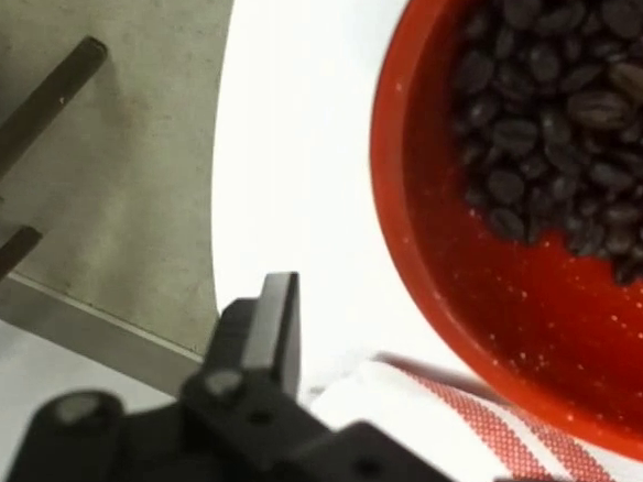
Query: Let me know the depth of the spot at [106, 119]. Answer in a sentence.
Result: The camera is 1.29 m from the spot at [106, 119].
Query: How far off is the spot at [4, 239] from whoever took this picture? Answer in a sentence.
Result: It's roughly 1.56 m from the lens.
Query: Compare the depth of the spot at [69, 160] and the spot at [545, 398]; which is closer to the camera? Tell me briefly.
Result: The spot at [545, 398], I think.
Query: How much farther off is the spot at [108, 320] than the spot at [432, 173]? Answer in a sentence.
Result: The spot at [108, 320] is farther by 1.42 m.
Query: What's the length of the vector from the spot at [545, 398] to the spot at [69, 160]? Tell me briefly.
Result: Close to 1.28 m.
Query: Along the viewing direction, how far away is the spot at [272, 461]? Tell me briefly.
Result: Depth: 0.10 m.
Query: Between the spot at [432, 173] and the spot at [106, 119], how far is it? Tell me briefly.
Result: Just about 1.17 m.
